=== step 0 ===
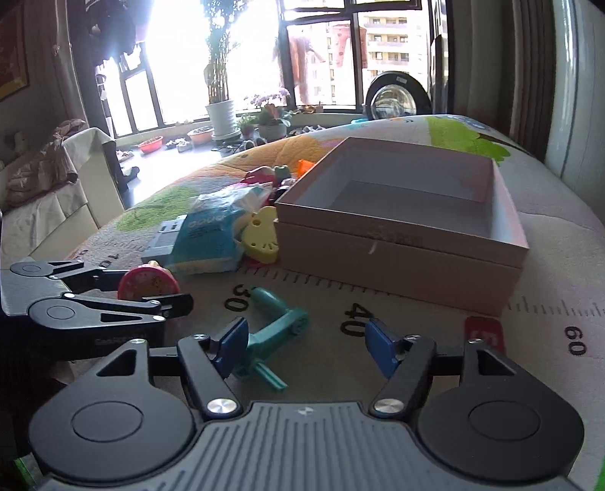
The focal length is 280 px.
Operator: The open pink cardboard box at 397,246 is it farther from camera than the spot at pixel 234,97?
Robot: No
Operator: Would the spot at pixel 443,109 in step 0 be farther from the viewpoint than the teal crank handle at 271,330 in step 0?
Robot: Yes
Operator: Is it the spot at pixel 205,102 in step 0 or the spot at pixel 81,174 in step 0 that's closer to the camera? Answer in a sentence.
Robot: When the spot at pixel 205,102 in step 0 and the spot at pixel 81,174 in step 0 are compared by distance to the camera, the closer is the spot at pixel 81,174 in step 0.
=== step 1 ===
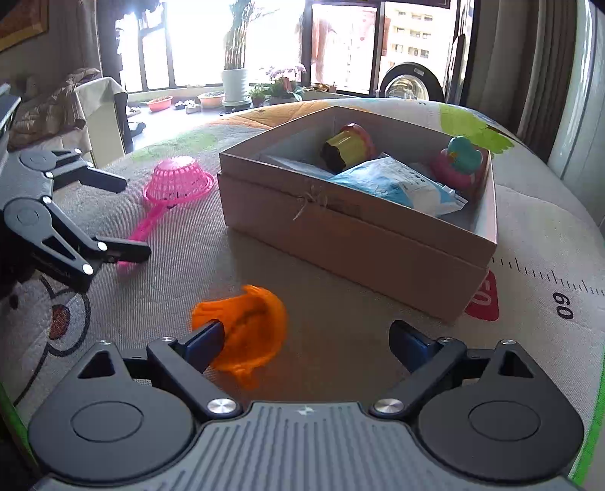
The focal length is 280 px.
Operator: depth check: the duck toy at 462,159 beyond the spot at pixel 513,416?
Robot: Yes
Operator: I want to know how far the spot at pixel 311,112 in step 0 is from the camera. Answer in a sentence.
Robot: Looking through the camera, the spot at pixel 311,112 in step 0 is about 2453 mm away.
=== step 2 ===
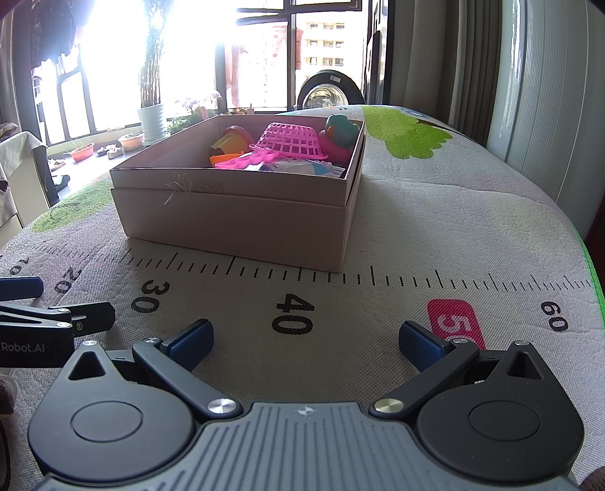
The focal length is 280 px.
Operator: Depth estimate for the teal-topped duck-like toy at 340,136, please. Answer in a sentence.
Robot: The teal-topped duck-like toy at 340,136 sits 280 mm from the camera.
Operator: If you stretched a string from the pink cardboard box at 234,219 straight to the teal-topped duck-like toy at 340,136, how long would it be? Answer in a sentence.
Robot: The 3D distance between the pink cardboard box at 234,219 and the teal-topped duck-like toy at 340,136 comes to 162 mm.
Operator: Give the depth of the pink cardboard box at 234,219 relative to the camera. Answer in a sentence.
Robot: In camera coordinates, the pink cardboard box at 234,219 has a depth of 183 mm.
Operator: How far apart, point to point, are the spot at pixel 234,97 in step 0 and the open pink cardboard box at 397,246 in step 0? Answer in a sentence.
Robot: The real-world distance between the spot at pixel 234,97 in step 0 and the open pink cardboard box at 397,246 in step 0 is approximately 2939 mm.
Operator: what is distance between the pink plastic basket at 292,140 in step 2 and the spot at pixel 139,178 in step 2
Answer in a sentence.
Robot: The segment joining the pink plastic basket at 292,140 in step 2 and the spot at pixel 139,178 in step 2 has a length of 144 mm.
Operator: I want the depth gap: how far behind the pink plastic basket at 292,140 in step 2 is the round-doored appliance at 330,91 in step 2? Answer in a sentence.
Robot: Behind the pink plastic basket at 292,140 in step 2, at a greater camera distance, sits the round-doored appliance at 330,91 in step 2, by 1273 mm.
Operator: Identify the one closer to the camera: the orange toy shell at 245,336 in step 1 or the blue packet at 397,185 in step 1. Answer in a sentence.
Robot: Comparing how far the orange toy shell at 245,336 in step 1 and the blue packet at 397,185 in step 1 are from the camera, the nearer is the orange toy shell.
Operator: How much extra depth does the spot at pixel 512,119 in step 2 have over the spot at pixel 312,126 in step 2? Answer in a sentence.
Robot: Along the optical axis, the spot at pixel 512,119 in step 2 is offset behind the spot at pixel 312,126 in step 2 by 94 mm.
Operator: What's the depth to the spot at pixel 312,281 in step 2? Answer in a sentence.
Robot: Looking through the camera, the spot at pixel 312,281 in step 2 is about 186 mm away.
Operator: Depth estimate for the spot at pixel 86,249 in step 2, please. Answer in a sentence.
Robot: The estimated depth of the spot at pixel 86,249 in step 2 from the camera is 218 mm.
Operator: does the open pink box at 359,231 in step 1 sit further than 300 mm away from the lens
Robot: No
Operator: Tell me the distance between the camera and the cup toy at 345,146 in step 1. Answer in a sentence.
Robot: Measured from the camera, the cup toy at 345,146 in step 1 is 292 mm away.
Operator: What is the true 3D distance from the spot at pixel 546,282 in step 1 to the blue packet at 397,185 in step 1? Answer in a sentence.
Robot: Going straight from the spot at pixel 546,282 in step 1 to the blue packet at 397,185 in step 1 covers 175 mm.
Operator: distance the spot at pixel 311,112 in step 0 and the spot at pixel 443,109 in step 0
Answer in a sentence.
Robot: In the real scene, the spot at pixel 311,112 in step 0 and the spot at pixel 443,109 in step 0 are separated by 1804 mm, point to point.
